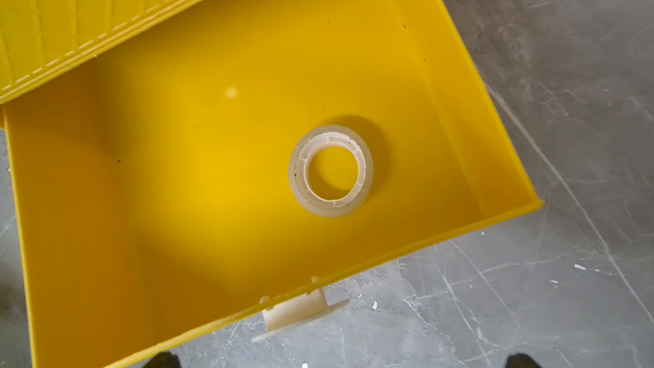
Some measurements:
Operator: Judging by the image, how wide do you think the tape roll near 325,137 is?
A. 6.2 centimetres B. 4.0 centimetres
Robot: B. 4.0 centimetres
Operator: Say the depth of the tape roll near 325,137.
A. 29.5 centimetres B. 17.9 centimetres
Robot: B. 17.9 centimetres
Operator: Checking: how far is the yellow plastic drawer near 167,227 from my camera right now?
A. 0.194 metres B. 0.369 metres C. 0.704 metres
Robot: A. 0.194 metres
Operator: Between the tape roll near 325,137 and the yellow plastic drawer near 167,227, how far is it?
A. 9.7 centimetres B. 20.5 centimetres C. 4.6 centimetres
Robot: A. 9.7 centimetres
